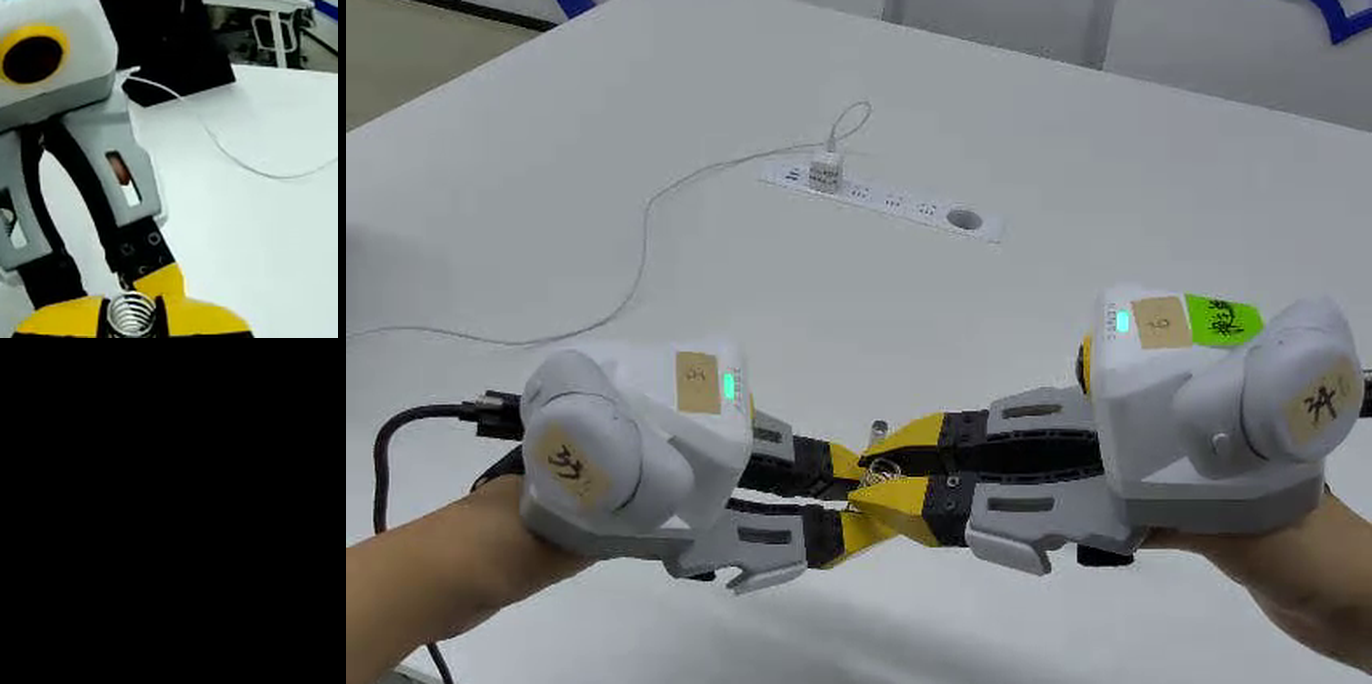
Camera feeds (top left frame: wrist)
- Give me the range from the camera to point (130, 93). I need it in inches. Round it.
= 23
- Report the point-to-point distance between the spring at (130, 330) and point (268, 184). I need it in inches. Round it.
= 14
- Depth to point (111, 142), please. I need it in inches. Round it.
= 6
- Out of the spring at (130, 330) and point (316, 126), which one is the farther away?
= point (316, 126)
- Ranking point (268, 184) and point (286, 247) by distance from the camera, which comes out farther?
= point (268, 184)
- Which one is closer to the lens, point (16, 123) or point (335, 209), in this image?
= point (16, 123)
